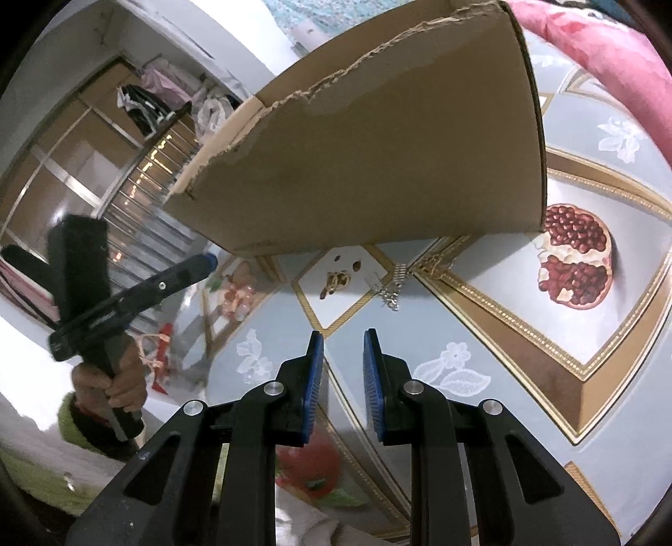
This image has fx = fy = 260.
1. Range to the surface at [439, 445]? (Unit: cm)
5.4 cm
2. Find the distance between the surface at [238, 483] and the camera. (Unit: cm)
4.2 cm
3. What's the distance between the surface at [439, 445] and the surface at [184, 133]? (Unit: cm)
304.2 cm
4. What depth does the camera see the surface at [542, 204] at? (Unit: cm)
11.9 cm
5. Give me the depth of the patterned tablecloth near [483, 319]. (Unit: cm)
14.1 cm
6. Hey, which is nearer the camera, the surface at [184, 133] or the surface at [541, 211]?
the surface at [541, 211]
7. How far back from the lens is the surface at [356, 234]? (Unit: cm)
20.9 cm
